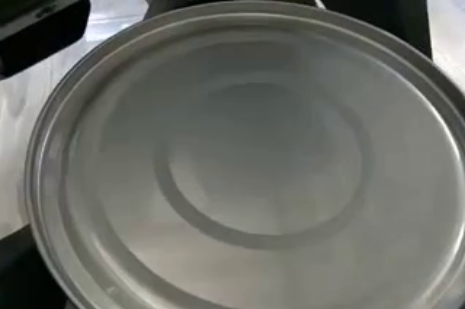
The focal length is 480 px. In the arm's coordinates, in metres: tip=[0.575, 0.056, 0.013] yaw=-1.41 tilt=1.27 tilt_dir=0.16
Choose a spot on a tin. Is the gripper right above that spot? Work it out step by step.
Tin: at (266, 189)
Where the gripper would land: (266, 238)
Gap right in the picture ≈ -0.001 m
Gap up in the picture ≈ -0.008 m (as if seen from straight overhead; perspective puts the point's pixel above the landing spot)
Picture right, in the arm's axes = (cos(yaw), sin(yaw)) = (cos(-1.41), sin(-1.41)) = (0.160, -0.987)
Picture up, in the arm's axes = (-sin(yaw), cos(yaw)) = (0.987, 0.160)
Move = gap right × picture right + gap up × picture up = -0.001 × (0.160, -0.987) + (-0.008) × (0.987, 0.160) = (-0.008, 0.000) m
Target = tip + move = (0.575, 0.056) + (-0.008, 0.000) = (0.567, 0.056) m
Length of the move = √((-0.008)² + 0.000²) = 0.008 m
Lined up (within 0.02 m)? 0.008 < 0.02, so yes
